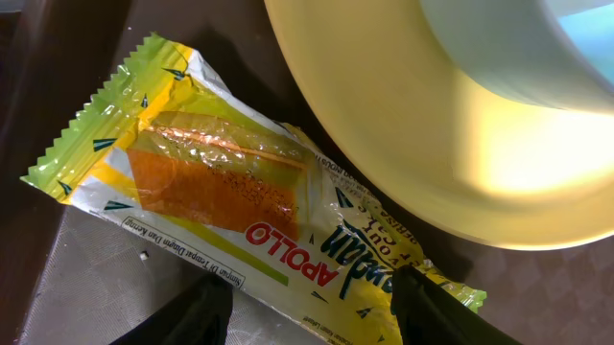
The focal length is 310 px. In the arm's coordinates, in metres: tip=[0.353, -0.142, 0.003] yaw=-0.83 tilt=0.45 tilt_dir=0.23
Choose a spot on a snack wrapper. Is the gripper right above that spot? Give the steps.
Snack wrapper: at (212, 178)
Spot straight below the gripper: (306, 282)
Offset right in the picture ≈ -0.027 m
Offset up in the picture ≈ 0.033 m
Picture right, in the arm's axes = (cos(yaw), sin(yaw)) = (cos(-0.83), sin(-0.83)) = (0.675, -0.738)
Picture up, in the arm's axes = (-sin(yaw), cos(yaw)) = (0.738, 0.675)
Move = offset right × picture right + offset up × picture up = -0.027 × (0.675, -0.738) + 0.033 × (0.738, 0.675) = (0.006, 0.042) m
Target = tip + move = (0.353, -0.142) + (0.006, 0.042) = (0.359, -0.100) m
Length of the move = √(0.006² + 0.042²) = 0.042 m
Lined up (within 0.02 m)? 0.042 ≥ 0.02, so no
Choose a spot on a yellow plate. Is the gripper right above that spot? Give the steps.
Yellow plate: at (493, 164)
Spot straight below the gripper: (306, 282)
Offset right in the picture ≈ 0.069 m
Offset up in the picture ≈ 0.037 m
Picture right, in the arm's axes = (cos(yaw), sin(yaw)) = (cos(-0.83), sin(-0.83)) = (0.675, -0.738)
Picture up, in the arm's axes = (-sin(yaw), cos(yaw)) = (0.738, 0.675)
Move = offset right × picture right + offset up × picture up = 0.069 × (0.675, -0.738) + 0.037 × (0.738, 0.675) = (0.074, -0.026) m
Target = tip + move = (0.353, -0.142) + (0.074, -0.026) = (0.427, -0.168) m
Length of the move = √(0.074² + (-0.026)²) = 0.078 m
Lined up (within 0.02 m)? 0.078 ≥ 0.02, so no
